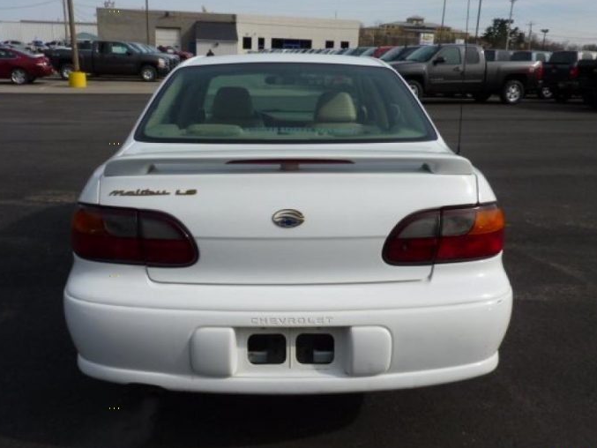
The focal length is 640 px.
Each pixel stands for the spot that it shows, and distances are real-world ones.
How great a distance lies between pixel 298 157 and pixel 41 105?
16025mm

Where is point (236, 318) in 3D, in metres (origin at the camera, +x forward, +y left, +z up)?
(2.27, 0.22, -0.34)

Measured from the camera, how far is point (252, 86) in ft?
11.7

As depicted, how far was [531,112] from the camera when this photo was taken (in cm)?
1781

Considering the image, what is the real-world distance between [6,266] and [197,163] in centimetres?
285

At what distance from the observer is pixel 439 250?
7.94 ft

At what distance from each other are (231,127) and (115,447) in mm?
1554

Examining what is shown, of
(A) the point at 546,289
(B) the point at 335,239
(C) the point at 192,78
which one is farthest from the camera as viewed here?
(A) the point at 546,289

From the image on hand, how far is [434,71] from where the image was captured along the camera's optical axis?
18.6m

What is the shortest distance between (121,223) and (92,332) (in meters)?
0.41

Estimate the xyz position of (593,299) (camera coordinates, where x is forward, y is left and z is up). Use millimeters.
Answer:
(4225, -1918, -491)

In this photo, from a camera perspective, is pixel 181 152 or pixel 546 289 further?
pixel 546 289

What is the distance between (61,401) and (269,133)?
159cm

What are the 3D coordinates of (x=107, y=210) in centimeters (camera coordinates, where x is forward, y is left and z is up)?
(239, 71, 5)

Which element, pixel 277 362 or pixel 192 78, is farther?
pixel 192 78

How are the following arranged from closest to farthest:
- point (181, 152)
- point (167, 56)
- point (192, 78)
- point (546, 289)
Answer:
point (181, 152), point (192, 78), point (546, 289), point (167, 56)

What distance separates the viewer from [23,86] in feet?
76.6

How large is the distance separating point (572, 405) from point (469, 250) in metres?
1.07

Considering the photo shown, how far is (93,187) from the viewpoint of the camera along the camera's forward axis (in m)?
2.45

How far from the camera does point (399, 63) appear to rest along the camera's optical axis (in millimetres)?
18755

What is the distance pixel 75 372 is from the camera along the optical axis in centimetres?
318

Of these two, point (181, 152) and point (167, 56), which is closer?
point (181, 152)

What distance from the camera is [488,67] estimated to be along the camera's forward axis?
2014cm
